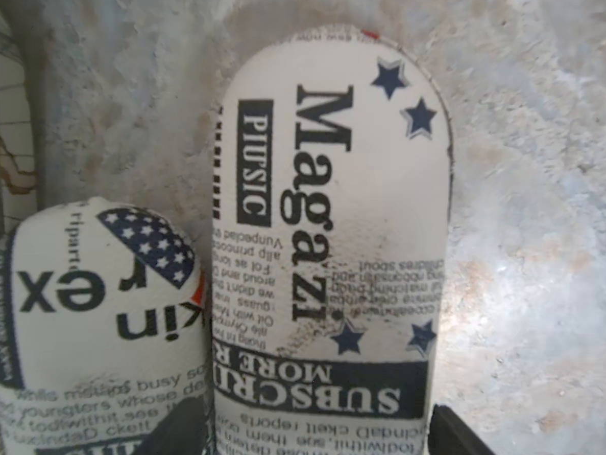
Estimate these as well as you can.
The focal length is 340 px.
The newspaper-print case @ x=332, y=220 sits 52 mm from the gripper's fingertips.
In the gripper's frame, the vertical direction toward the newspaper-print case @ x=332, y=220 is up.
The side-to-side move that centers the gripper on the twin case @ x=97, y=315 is 53 mm to the left.
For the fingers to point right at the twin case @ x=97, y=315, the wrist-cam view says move up.
